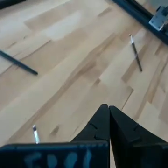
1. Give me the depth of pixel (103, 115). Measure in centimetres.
8.4 centimetres
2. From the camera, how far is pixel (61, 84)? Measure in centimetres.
32.0 centimetres
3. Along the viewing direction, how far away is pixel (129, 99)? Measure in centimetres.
35.6 centimetres
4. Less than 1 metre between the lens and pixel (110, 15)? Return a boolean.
true
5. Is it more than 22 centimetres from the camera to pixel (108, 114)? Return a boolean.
false
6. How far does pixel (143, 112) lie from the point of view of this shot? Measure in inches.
13.8 inches
